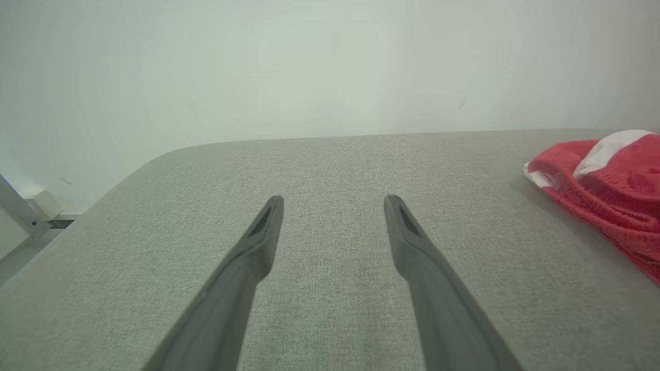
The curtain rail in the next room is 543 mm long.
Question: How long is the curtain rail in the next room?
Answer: The curtain rail in the next room is 543 mm long.

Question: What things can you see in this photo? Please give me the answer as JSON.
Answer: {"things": ["gripper fingers", "grey surface", "pale wall", "red and white cloth"]}

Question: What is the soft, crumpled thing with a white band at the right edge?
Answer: It is a piece of red and white fabric, possibly a garment.

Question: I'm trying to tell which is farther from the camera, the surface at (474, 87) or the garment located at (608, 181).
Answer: The surface at (474, 87)

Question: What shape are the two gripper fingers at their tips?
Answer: Narrow and tapered

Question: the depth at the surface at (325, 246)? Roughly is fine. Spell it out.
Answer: Twenty-two centimetres

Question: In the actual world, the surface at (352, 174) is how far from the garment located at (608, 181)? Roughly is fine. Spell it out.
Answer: Twenty-three centimetres

